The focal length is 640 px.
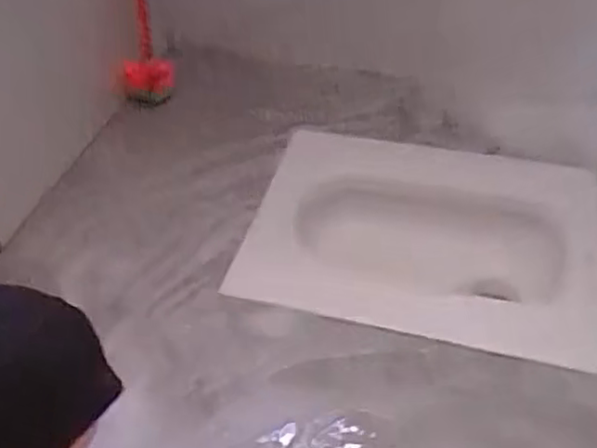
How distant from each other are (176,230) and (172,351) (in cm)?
33.1

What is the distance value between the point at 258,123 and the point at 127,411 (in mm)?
590

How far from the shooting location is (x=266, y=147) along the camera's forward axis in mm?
1172

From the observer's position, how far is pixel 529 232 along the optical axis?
1.09m

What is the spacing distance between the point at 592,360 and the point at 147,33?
938 mm

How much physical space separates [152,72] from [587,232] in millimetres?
850

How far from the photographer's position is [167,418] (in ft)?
2.62

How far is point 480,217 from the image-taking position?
1.14 metres

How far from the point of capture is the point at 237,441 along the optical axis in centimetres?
78.4

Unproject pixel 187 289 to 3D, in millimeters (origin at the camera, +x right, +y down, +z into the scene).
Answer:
(-169, 99, 971)

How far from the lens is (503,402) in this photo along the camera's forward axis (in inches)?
32.16

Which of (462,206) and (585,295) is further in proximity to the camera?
(462,206)

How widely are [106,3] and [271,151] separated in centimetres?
37.1

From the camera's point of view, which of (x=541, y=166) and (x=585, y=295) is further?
(x=541, y=166)

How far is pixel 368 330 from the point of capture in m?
0.90

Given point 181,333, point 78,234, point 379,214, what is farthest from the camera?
point 379,214

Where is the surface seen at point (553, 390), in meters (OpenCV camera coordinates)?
(0.329, 0.215, 0.818)

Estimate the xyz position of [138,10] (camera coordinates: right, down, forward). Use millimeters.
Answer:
(-278, -372, 1120)

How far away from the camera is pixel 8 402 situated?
415 mm

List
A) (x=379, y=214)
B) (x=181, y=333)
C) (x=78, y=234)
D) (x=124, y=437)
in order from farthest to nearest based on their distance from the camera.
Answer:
(x=379, y=214)
(x=78, y=234)
(x=181, y=333)
(x=124, y=437)

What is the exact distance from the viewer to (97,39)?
116.4cm

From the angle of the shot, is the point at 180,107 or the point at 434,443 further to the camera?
the point at 180,107

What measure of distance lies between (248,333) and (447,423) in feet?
0.95
